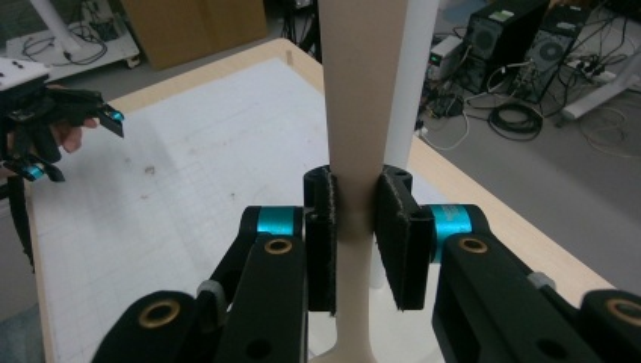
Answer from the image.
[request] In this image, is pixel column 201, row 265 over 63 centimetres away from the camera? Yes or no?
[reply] No.
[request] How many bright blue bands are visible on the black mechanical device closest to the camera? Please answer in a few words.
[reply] Two blue bands
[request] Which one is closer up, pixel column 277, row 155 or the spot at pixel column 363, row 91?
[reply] The spot at pixel column 363, row 91.
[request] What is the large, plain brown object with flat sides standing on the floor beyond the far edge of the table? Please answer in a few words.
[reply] A cardboard box
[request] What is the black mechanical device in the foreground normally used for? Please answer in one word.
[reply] Gripping
